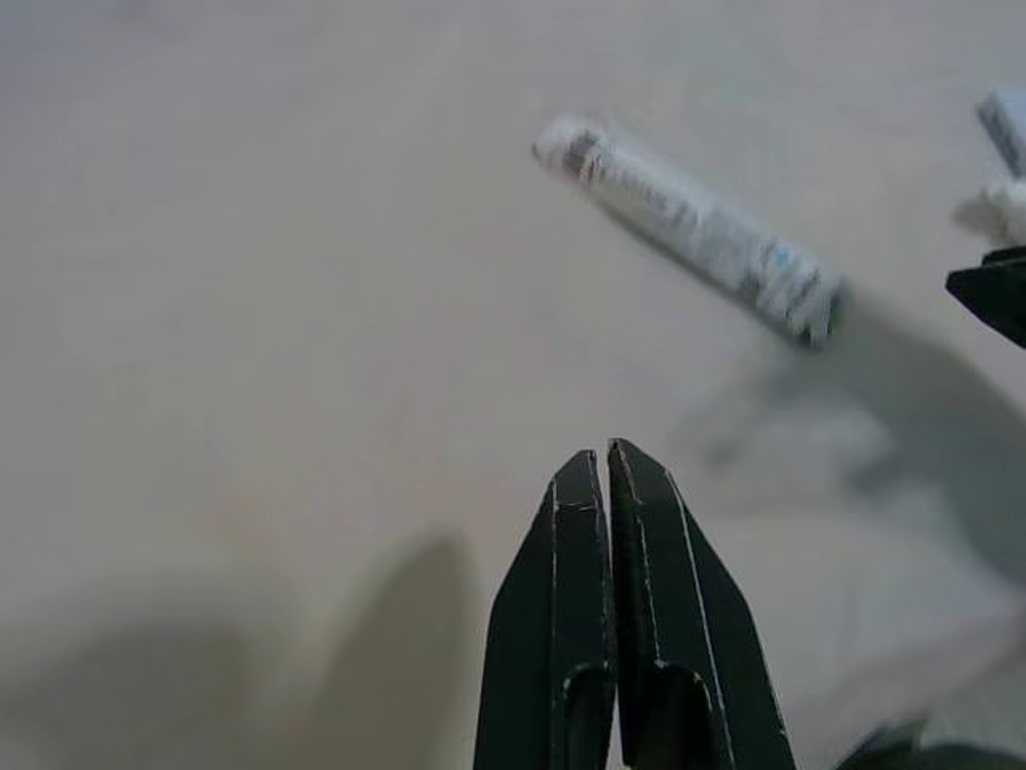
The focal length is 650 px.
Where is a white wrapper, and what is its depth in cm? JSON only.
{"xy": [635, 183], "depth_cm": 24.5}
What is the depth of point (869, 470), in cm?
20.6
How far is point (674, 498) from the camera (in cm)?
8.4
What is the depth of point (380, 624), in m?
0.155
